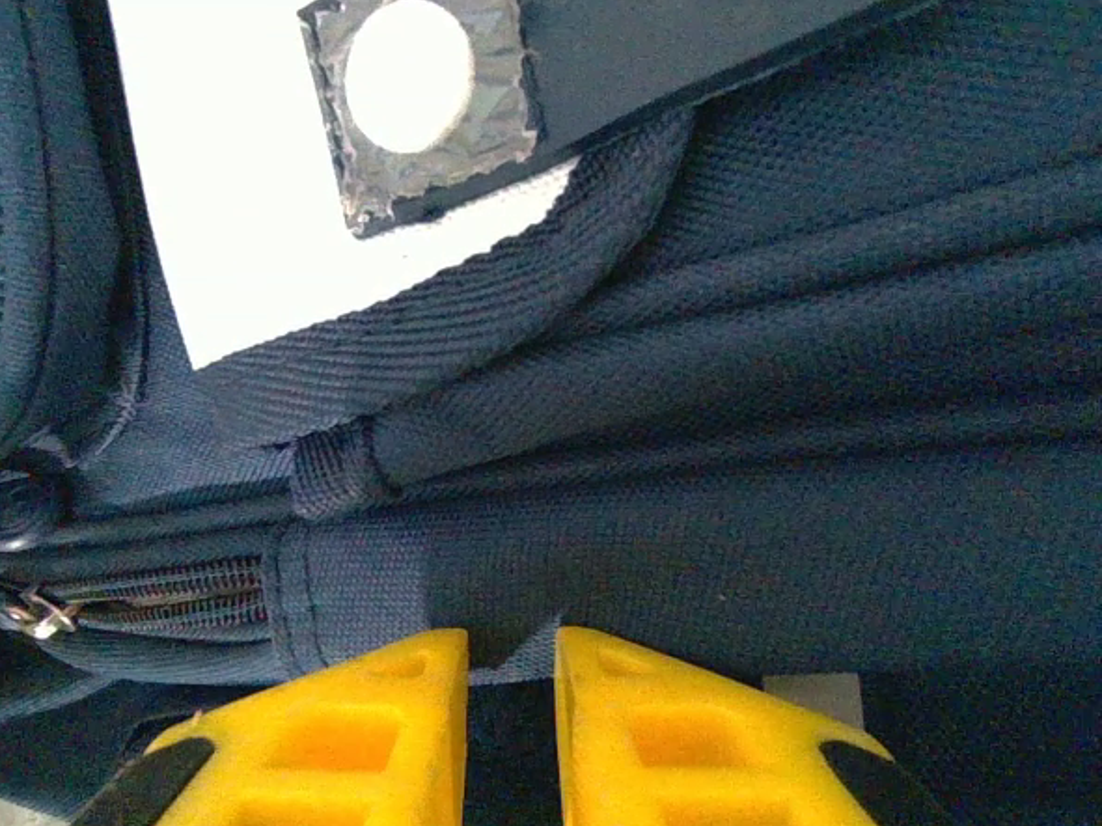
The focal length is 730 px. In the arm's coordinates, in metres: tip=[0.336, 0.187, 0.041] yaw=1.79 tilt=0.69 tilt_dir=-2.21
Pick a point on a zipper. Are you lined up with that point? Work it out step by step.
Zipper: at (200, 601)
Going straight down, the gripper lands at: (515, 663)
Error right in the picture ≈ -0.046 m
Error up in the picture ≈ 0.004 m
Picture right, in the arm's axes = (cos(yaw), sin(yaw)) = (cos(1.79), sin(1.79)) = (-0.217, 0.976)
Picture up, in the arm's axes = (-sin(yaw), cos(yaw)) = (-0.976, -0.217)
Move = error right × picture right + error up × picture up = -0.046 × (-0.217, 0.976) + 0.004 × (-0.976, -0.217) = (0.006, -0.046) m
New position = tip + move = (0.336, 0.187) + (0.006, -0.046) = (0.342, 0.141) m
Distance to move = √(0.006² + (-0.046)²) = 0.046 m
Lined up (within 0.02 m)? 0.046 ≥ 0.02, so no
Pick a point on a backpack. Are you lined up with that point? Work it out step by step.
Backpack: at (752, 418)
Going straight down, the gripper lands at: (515, 663)
Error right in the picture ≈ 0.030 m
Error up in the picture ≈ 0.031 m
Picture right, in the arm's axes = (cos(yaw), sin(yaw)) = (cos(1.79), sin(1.79)) = (-0.217, 0.976)
Picture up, in the arm's axes = (-sin(yaw), cos(yaw)) = (-0.976, -0.217)
Move = error right × picture right + error up × picture up = 0.030 × (-0.217, 0.976) + 0.031 × (-0.976, -0.217) = (-0.037, 0.023) m
New position = tip + move = (0.336, 0.187) + (-0.037, 0.023) = (0.299, 0.210) m
Distance to move = √((-0.037)² + 0.023²) = 0.044 m
Lined up (within 0.02 m)? 0.044 ≥ 0.02, so no
